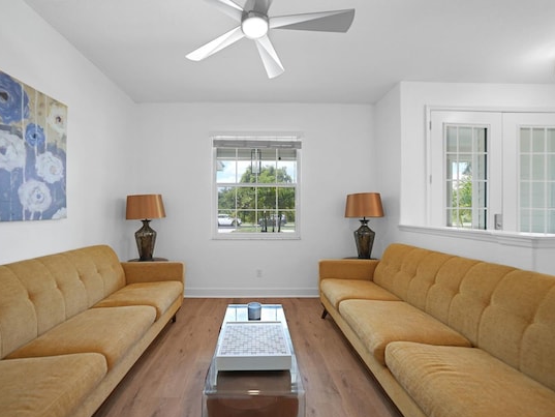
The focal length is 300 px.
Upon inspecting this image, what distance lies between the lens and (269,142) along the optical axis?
169 inches

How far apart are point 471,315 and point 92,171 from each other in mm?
3521

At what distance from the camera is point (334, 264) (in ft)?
11.4

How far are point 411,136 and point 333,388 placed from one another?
2.90m

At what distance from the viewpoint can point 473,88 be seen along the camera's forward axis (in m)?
3.82

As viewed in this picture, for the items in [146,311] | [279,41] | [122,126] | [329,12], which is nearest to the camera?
[329,12]

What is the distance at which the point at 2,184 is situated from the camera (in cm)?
184

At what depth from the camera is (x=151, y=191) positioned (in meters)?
4.14

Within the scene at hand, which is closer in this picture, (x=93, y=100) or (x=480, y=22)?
(x=480, y=22)

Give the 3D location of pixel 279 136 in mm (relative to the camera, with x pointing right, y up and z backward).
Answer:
(15, 1024, -4290)

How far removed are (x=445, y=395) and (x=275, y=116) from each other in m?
3.73

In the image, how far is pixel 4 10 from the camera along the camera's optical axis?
1.93m

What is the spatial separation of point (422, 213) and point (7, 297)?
12.8ft

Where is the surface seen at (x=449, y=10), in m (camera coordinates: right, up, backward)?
(1.30, 1.51, -2.42)

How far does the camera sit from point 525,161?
12.7 feet

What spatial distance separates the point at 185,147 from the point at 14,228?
8.09ft

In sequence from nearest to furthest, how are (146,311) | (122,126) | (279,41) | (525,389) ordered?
(525,389) < (146,311) < (279,41) < (122,126)

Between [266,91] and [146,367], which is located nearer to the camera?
[146,367]

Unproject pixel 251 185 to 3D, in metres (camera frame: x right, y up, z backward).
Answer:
(-0.39, 0.33, -4.35)

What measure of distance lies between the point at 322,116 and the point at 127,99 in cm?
268

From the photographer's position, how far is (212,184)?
13.8 ft

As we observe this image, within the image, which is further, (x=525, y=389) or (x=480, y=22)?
(x=480, y=22)

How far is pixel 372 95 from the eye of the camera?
4.12 m
